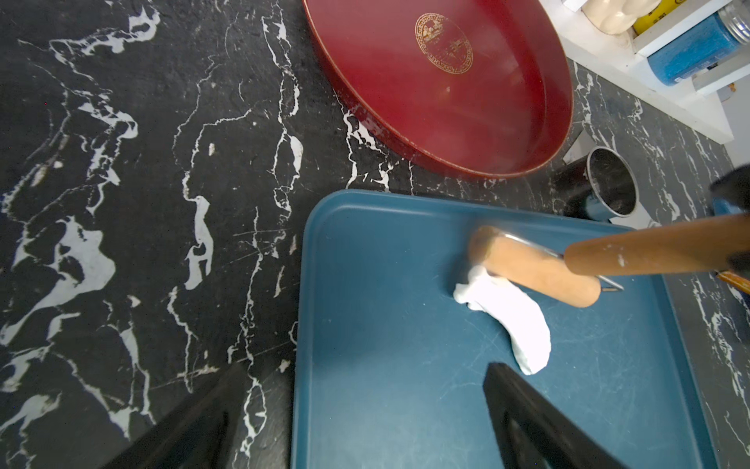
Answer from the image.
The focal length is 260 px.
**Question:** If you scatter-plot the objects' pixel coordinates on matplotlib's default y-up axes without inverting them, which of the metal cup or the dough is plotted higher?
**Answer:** the dough

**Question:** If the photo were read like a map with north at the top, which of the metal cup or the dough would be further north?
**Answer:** the metal cup

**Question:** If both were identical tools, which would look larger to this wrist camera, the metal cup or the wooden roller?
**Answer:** the wooden roller

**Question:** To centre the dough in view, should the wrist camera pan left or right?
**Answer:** right

